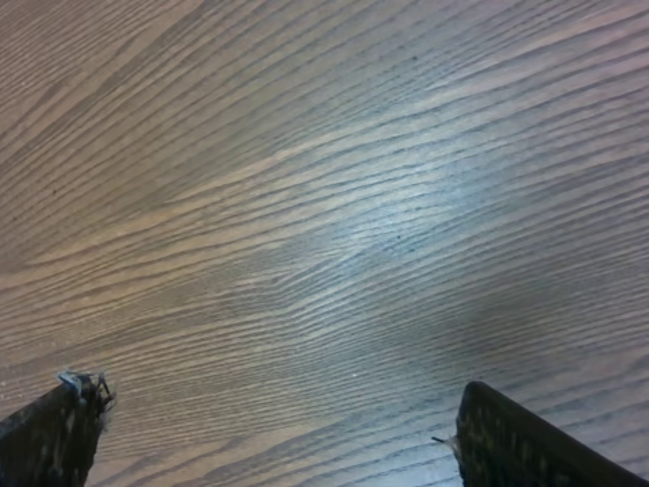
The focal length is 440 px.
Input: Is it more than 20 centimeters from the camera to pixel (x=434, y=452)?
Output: yes
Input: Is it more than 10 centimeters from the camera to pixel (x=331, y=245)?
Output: yes
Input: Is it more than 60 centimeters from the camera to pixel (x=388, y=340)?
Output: no
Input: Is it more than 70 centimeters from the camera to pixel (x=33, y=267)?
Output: no
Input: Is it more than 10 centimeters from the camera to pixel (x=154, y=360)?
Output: yes
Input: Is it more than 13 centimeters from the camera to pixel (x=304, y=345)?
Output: yes
